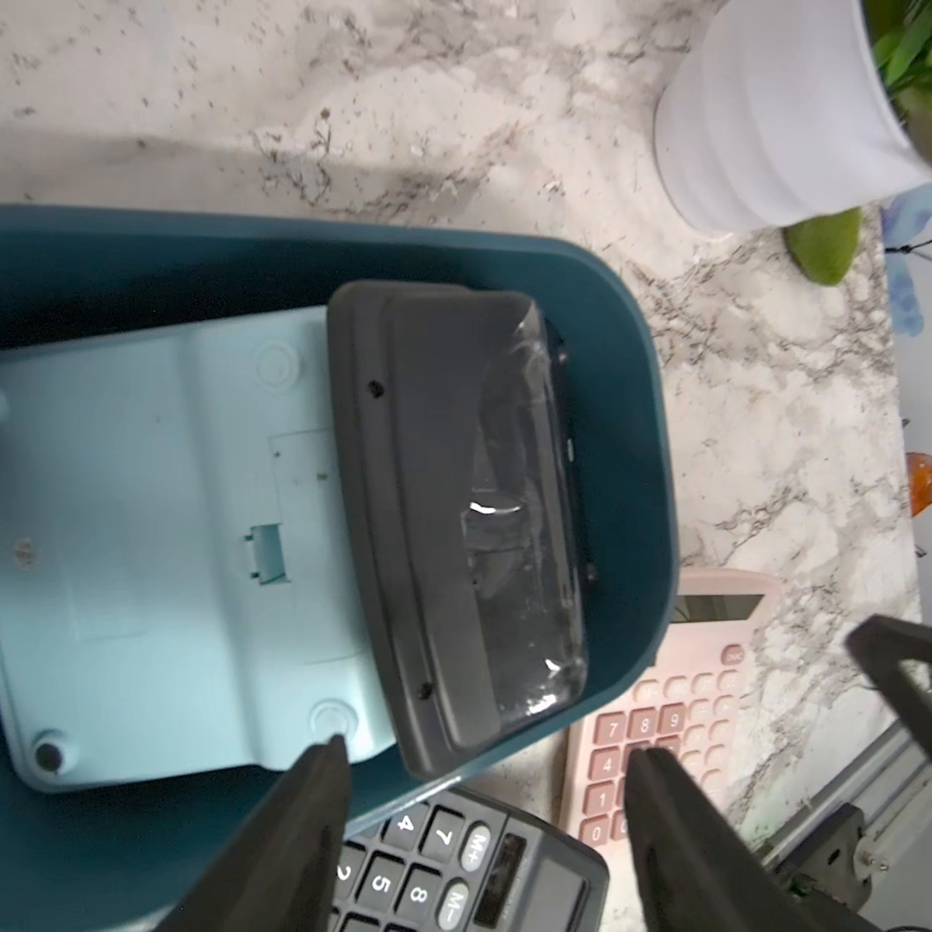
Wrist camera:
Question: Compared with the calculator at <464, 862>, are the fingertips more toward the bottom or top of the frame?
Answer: top

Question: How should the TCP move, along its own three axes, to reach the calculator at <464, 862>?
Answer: 0.8 cm left, 14.7 cm down, 6.5 cm forward

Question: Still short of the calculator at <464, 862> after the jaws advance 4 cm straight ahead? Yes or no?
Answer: yes

